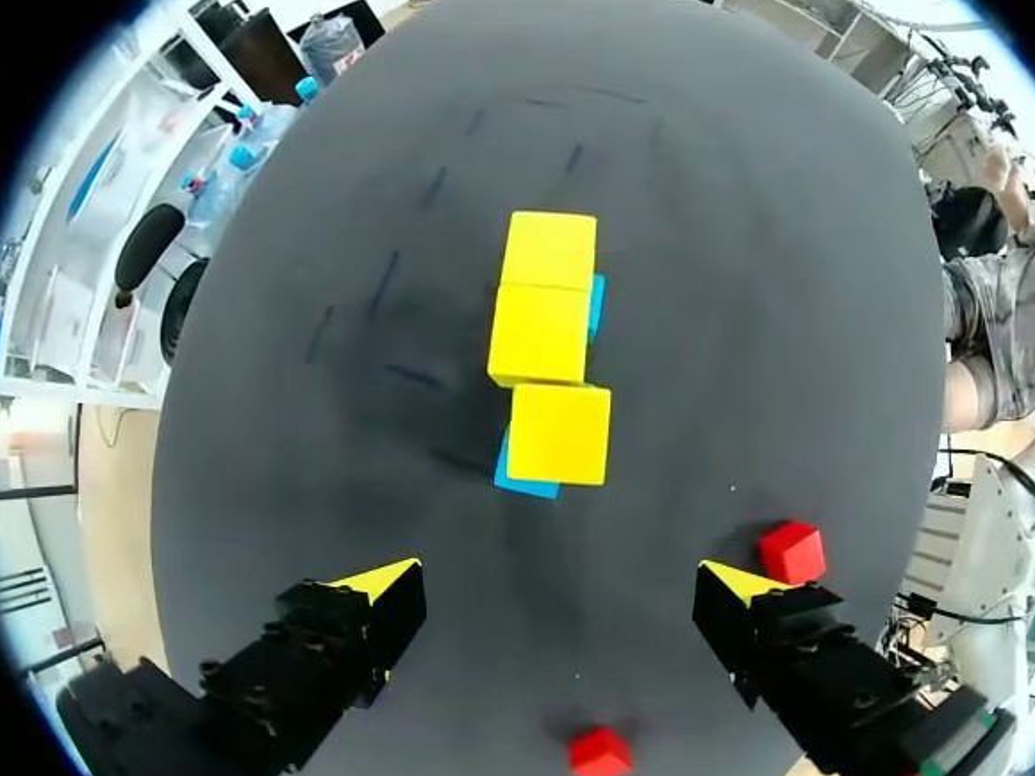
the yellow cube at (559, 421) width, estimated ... 30 millimetres
